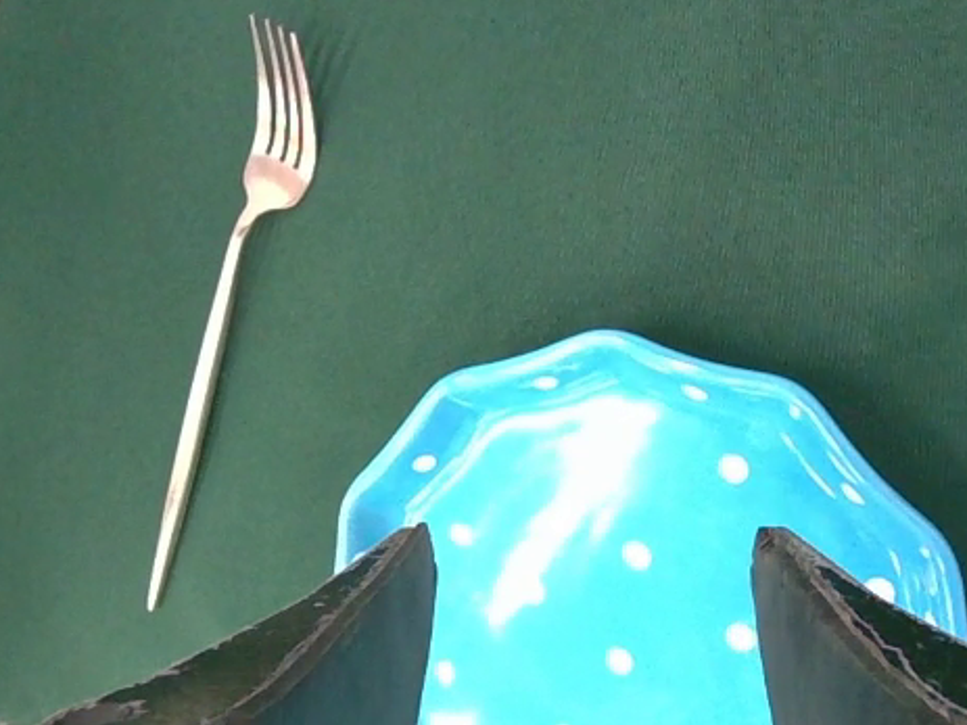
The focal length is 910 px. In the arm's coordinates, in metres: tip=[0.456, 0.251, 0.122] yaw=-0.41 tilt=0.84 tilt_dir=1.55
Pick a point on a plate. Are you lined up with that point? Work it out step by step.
Plate: at (596, 460)
Going straight down, the gripper lands at: (738, 463)
Gap right in the image: about -0.042 m
Gap up in the image: about -0.002 m
Image right, in the arm's axes = (cos(yaw), sin(yaw)) = (cos(-0.41), sin(-0.41)) = (0.917, -0.399)
Image up, in the arm's axes = (-sin(yaw), cos(yaw)) = (0.399, 0.917)
Move = gap right * image right + gap up * image up = -0.042 * (0.917, -0.399) + (-0.002) * (0.399, 0.917) = (-0.039, 0.015) m
Target = tip + move = (0.456, 0.251) + (-0.039, 0.015) = (0.417, 0.266) m
Length of the move = sqrt((-0.039)^2 + 0.015^2) = 0.042 m
Lined up (within 0.02 m)? 0.042 >= 0.02, so no
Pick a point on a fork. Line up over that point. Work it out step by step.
Fork: at (282, 153)
Going straight down, the gripper lands at: (738, 463)
Gap right in the image: about -0.154 m
Gap up in the image: about 0.092 m
Image right, in the arm's axes = (cos(yaw), sin(yaw)) = (cos(-0.41), sin(-0.41)) = (0.917, -0.399)
Image up, in the arm's axes = (-sin(yaw), cos(yaw)) = (0.399, 0.917)
Move = gap right * image right + gap up * image up = -0.154 * (0.917, -0.399) + 0.092 * (0.399, 0.917) = (-0.105, 0.146) m
Target = tip + move = (0.456, 0.251) + (-0.105, 0.146) = (0.351, 0.397) m
Length of the move = sqrt((-0.105)^2 + 0.146^2) = 0.180 m
Lined up to begin with (within 0.02 m)? 0.180 >= 0.02, so no
